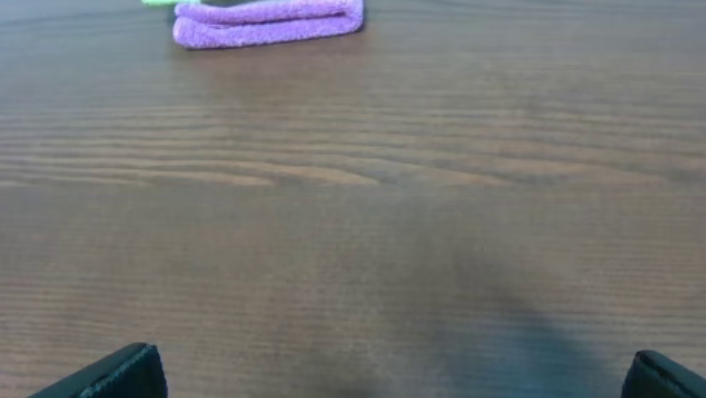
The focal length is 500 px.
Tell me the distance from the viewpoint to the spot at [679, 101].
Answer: ~307 mm
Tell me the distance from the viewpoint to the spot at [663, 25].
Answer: ~372 mm
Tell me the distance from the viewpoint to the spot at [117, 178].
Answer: ~317 mm
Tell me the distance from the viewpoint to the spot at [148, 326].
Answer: ~239 mm
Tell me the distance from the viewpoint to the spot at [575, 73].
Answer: ~341 mm
